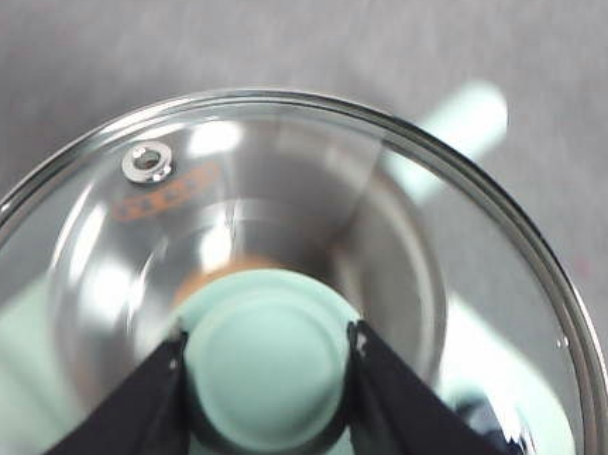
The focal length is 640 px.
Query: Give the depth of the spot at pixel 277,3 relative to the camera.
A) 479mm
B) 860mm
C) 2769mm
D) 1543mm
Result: A) 479mm
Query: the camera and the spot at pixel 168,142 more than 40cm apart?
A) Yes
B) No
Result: B) No
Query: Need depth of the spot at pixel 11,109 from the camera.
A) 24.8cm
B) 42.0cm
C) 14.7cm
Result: B) 42.0cm
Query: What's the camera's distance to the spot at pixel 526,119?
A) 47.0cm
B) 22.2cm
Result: A) 47.0cm
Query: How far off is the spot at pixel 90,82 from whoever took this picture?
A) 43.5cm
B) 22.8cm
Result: A) 43.5cm
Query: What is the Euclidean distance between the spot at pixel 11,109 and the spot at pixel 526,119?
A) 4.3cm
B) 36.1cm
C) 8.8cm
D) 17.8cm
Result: B) 36.1cm
